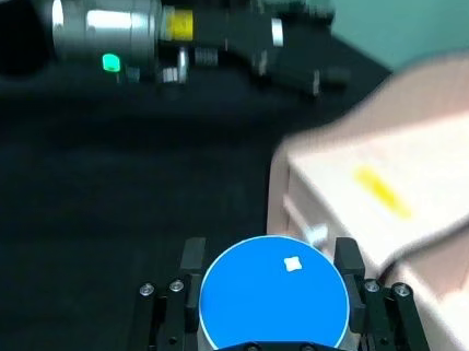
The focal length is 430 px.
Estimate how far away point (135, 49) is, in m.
0.323
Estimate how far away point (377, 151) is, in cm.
29.9
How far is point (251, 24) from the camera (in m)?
0.347
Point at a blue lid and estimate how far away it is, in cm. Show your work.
Location: (271, 290)
Edges: (202, 293), (346, 290)
Span in pixels = √((346 - 202)² + (293 - 290)²) = 144 px
Actual span ≈ 4.6 cm
Distance from the camera = focal length × actual span / span in pixels = 430 × 4.6 / 144 = 13.7 cm
